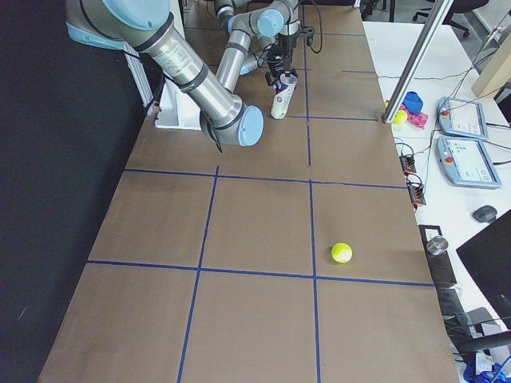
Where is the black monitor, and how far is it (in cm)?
(486, 256), 88.6 cm
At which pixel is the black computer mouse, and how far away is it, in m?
(484, 213), 1.242 m
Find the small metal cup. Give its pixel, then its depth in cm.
(437, 245), 108.6 cm
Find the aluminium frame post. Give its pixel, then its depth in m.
(434, 20), 1.033 m
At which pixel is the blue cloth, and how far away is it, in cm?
(413, 102), 166.9 cm
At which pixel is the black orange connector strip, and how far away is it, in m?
(416, 191), 1.288 m
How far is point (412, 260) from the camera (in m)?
1.04
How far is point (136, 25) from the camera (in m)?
0.56
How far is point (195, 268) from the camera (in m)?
1.03
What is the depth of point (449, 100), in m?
1.67
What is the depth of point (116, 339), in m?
0.90
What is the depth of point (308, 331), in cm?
91.2
